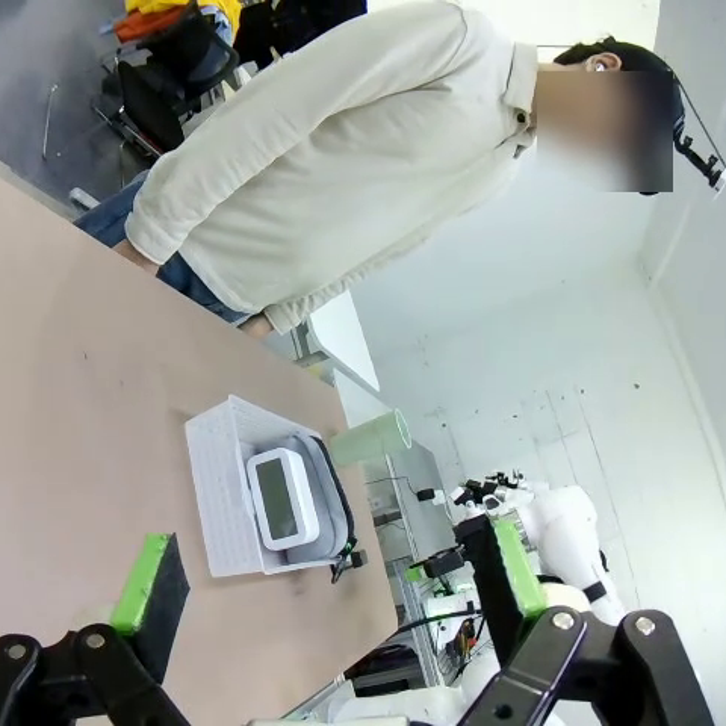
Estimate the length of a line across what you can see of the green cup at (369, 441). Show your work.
True span ≈ 8.2 cm
Edges: (362, 424), (377, 460)
Apparent span = √((377 − 362)² + (460 − 424)²) = 39 px
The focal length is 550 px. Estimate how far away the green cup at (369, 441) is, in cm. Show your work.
Distance from the camera = focal length × true span ÷ apparent span = 550 × 8.2 ÷ 39 = 115.6 cm
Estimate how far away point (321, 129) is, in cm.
69.1
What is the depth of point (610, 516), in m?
3.052
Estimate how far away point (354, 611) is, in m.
0.931
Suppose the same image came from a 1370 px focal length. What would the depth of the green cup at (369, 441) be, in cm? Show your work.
Distance from the camera = focal length × true span ÷ apparent span = 1370 × 8.2 ÷ 39 = 288.1 cm
